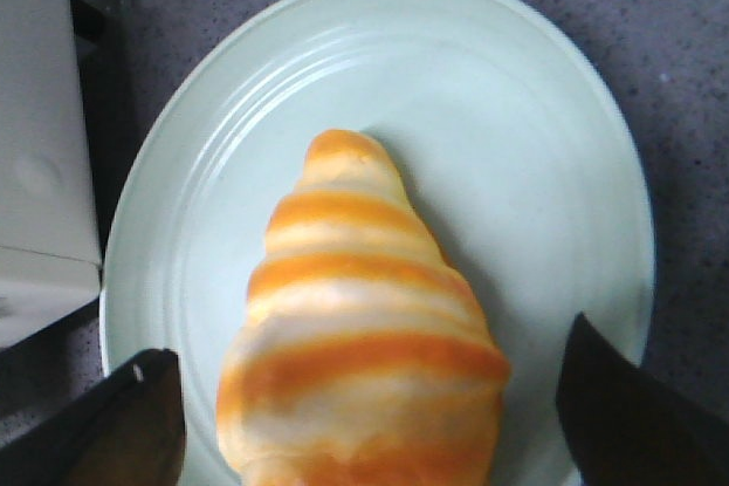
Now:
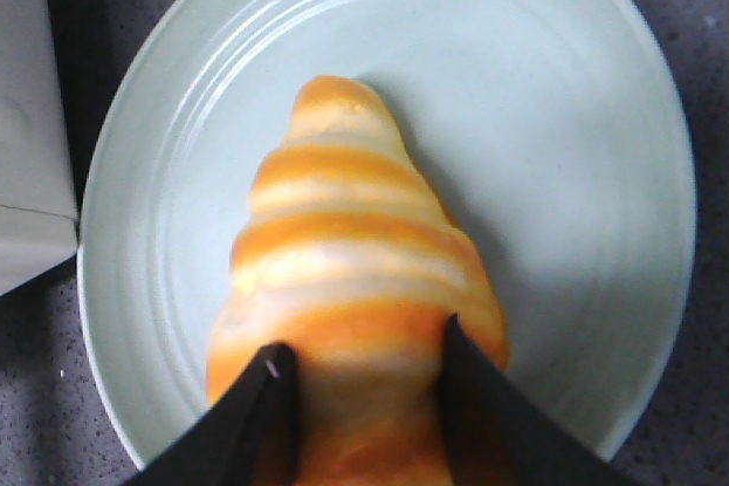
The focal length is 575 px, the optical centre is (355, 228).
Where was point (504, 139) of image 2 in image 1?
[490, 186]
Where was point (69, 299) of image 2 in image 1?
[89, 341]
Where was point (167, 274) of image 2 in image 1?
[183, 314]
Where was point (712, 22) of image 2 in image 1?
[665, 79]
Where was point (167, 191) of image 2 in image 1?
[184, 237]
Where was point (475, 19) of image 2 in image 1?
[462, 80]
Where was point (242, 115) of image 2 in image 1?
[254, 167]
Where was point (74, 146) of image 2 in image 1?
[99, 199]
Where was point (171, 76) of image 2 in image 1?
[190, 133]
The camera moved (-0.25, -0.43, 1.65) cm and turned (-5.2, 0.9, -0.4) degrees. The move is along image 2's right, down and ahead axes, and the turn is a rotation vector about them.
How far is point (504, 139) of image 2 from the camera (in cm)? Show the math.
In image 1: (490, 186)
Lens distortion: small
Corrected for the turn = (490, 186) rotated by (5.2, -0.9, 0.4) degrees = (482, 134)
Shift in x = 482 - 504 = -22 px
Pixels from centre = 482 - 355 = 127 px
Depth = (focal length · move right - pixels from centre · move ahead) / shift = (575 · (-0.25) - 127 · 1.65) / (-22) = (-143.75 - 209.55) / (-22) = -353.3 / (-22) = 16.1 cm
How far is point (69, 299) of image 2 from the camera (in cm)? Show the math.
In image 1: (89, 341)
Lens distortion: small
Corrected for the turn = (89, 341) rotated by (5.2, -0.9, 0.4) degrees = (81, 286)
Shift in y = 286 - 299 = -13 px
Pixels from centre = 286 - 228 = 58 px
Depth = (focal length · move down - pixels from centre · move ahead) / shift = (575 · (-0.43) - 58 · 1.65) / (-13) = (-247.25 - 95.7) / (-13) = -342.95 / (-13) = 26.4 cm
